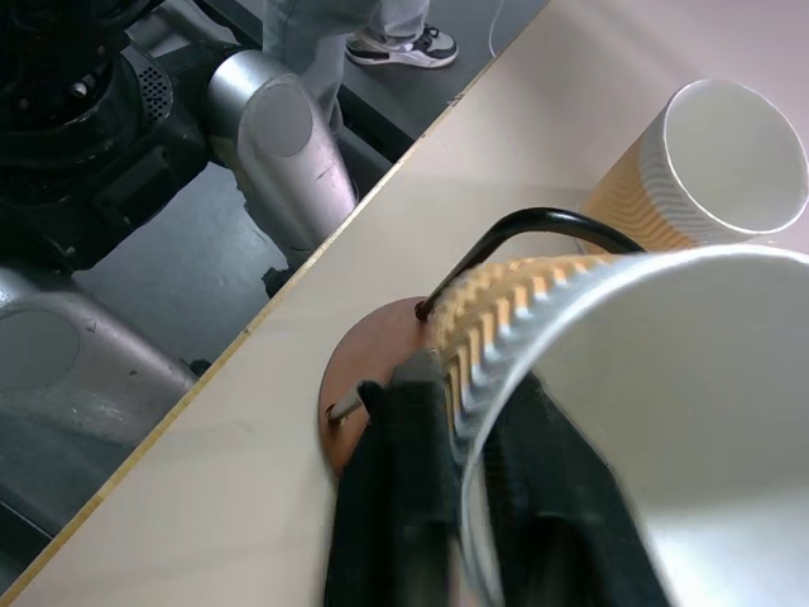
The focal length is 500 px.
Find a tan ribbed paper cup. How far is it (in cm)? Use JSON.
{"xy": [714, 173], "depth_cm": 23.8}
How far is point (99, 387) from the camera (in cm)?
37.1
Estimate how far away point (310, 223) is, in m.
0.443
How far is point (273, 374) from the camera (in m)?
0.233
